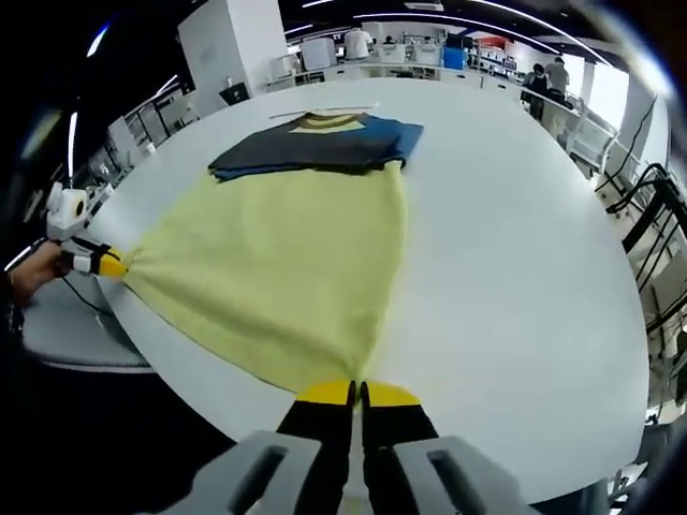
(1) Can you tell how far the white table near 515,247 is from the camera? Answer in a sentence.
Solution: From where the picture was taken, the white table near 515,247 is about 15.4 cm away.
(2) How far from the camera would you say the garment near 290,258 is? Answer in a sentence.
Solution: The garment near 290,258 lies at roughly 17.0 cm from the camera.
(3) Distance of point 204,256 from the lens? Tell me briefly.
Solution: The camera depth at point 204,256 is 18.6 cm.
